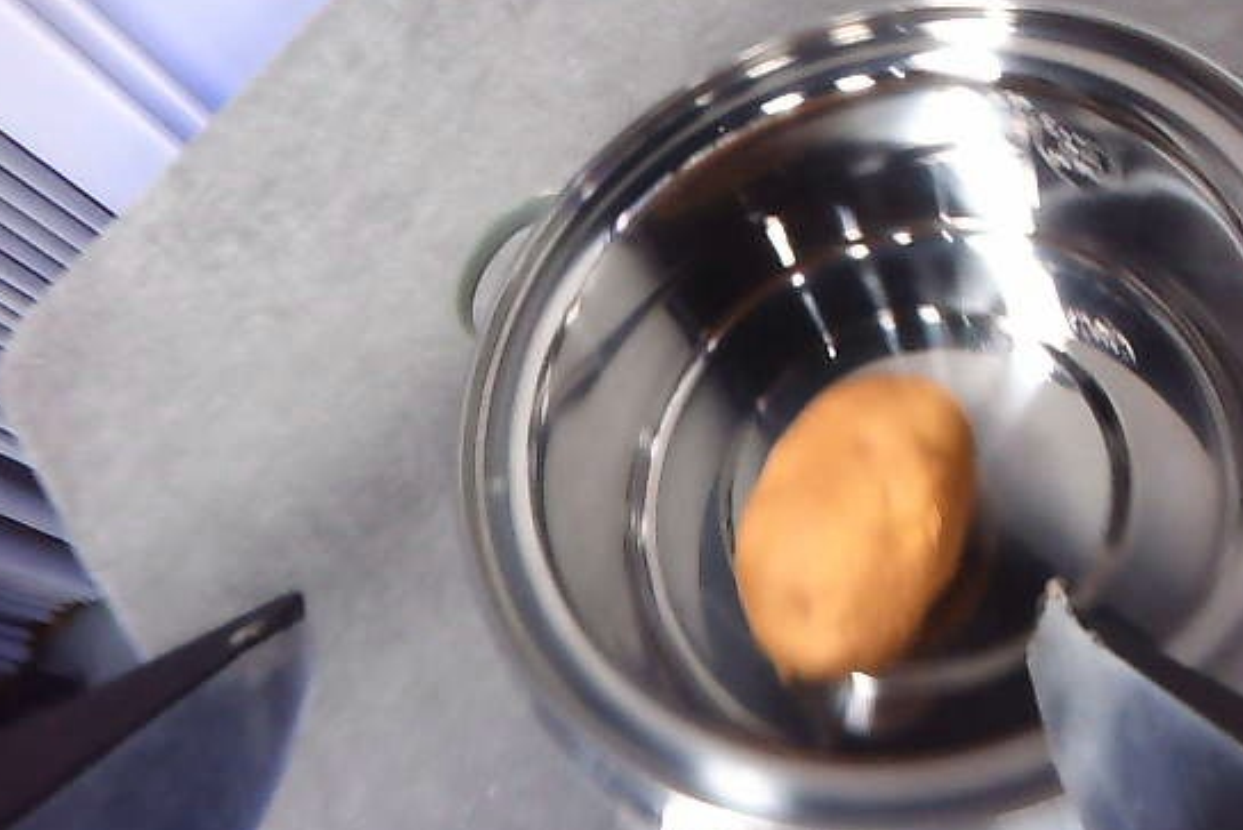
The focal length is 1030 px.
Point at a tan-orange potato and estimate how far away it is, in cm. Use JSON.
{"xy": [862, 524], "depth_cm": 27.9}
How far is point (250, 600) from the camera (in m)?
0.487
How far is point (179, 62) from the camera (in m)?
1.255
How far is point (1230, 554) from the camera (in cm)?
22.8
